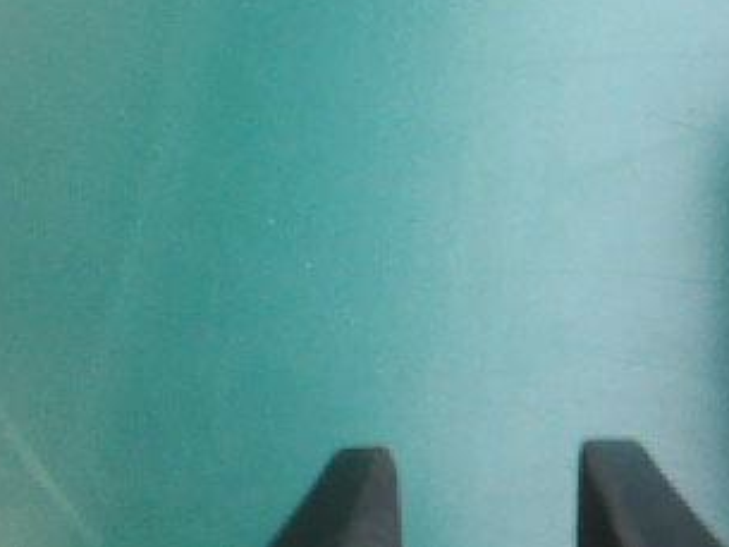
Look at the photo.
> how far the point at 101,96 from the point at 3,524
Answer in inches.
About 3.5 inches.
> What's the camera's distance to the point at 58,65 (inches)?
About 10.3 inches.
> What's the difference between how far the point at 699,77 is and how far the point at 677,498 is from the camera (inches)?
About 6.5 inches.
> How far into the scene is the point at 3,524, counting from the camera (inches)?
About 9.4 inches.
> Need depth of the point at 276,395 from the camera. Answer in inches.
About 9.7 inches.
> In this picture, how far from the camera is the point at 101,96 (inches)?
About 10.2 inches.
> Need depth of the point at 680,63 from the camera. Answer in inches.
About 10.4 inches.
